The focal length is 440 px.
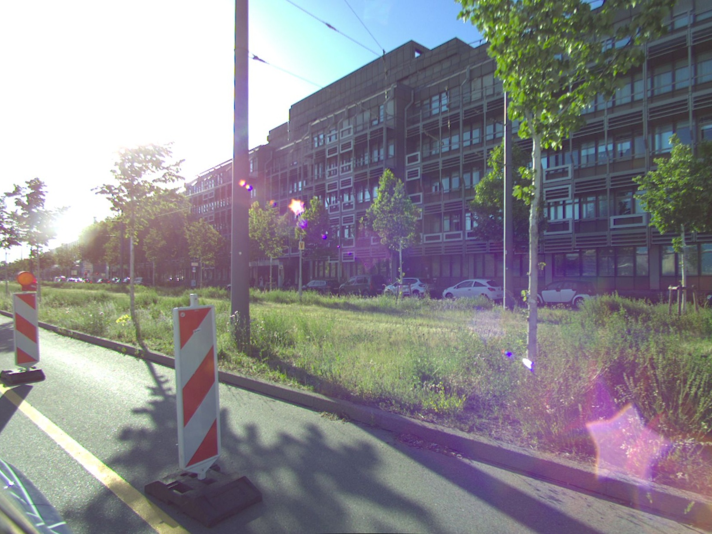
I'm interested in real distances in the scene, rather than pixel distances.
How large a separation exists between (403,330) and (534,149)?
694cm

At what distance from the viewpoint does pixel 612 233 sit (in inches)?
1206

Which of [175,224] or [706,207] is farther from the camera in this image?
[175,224]

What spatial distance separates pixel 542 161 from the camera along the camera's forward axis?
4.73 m

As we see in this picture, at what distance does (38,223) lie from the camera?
68.3 feet

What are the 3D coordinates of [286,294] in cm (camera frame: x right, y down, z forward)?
(-368, 145, 2395)

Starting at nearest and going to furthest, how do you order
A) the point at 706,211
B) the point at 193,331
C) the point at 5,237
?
the point at 193,331 < the point at 706,211 < the point at 5,237

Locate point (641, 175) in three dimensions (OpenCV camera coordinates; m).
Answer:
(19.58, -6.12, 29.72)

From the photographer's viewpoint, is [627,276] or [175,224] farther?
[175,224]

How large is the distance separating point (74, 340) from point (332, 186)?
4209cm

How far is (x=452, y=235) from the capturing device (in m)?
42.5

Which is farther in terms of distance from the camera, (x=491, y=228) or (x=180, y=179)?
(x=491, y=228)

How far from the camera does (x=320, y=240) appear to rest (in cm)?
4314

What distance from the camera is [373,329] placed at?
423 inches

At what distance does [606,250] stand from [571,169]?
641cm

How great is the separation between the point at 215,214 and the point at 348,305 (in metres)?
62.0

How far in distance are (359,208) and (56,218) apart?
1265 inches

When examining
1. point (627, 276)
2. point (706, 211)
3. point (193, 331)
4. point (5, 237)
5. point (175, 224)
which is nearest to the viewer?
point (193, 331)

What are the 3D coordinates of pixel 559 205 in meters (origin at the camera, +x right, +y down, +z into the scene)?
(16.29, -4.78, 34.80)

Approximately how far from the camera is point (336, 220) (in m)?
52.8

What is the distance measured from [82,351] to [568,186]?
3311 cm

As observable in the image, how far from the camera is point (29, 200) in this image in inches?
800

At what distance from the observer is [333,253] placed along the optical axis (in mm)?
42905
